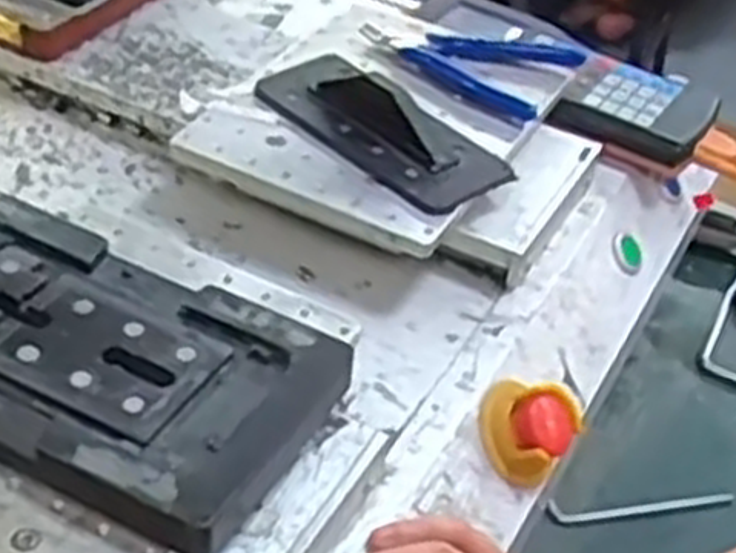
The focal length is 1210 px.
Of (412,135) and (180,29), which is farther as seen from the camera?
(180,29)

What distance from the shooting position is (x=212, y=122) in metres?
0.641

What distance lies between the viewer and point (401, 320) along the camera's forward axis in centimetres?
59.6

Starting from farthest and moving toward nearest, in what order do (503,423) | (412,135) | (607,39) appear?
(607,39) > (412,135) > (503,423)

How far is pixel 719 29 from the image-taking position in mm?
2479

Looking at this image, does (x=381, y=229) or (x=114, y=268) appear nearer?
(x=114, y=268)

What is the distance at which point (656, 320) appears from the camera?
794 millimetres

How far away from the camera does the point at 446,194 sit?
0.605 metres

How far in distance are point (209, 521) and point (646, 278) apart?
14.25 inches

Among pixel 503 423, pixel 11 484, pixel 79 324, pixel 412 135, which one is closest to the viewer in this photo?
pixel 11 484

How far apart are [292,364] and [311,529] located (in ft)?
0.214

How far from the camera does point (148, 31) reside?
0.736 meters

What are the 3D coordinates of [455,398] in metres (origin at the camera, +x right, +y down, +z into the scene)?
(0.040, 0.056, 0.557)

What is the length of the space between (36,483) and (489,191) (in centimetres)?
28.7

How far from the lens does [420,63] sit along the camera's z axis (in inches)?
27.37

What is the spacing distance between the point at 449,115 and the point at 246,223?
0.125 meters

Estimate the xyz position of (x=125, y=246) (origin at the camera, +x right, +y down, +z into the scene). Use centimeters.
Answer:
(-11.1, -1.4, 56.2)

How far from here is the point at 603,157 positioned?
71.1 centimetres

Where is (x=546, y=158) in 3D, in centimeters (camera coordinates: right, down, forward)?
(9.8, -6.4, 66.1)

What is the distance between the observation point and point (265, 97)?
0.658 meters

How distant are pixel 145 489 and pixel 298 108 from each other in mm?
281

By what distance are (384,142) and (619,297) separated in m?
0.160

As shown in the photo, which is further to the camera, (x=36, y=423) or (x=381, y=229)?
(x=381, y=229)
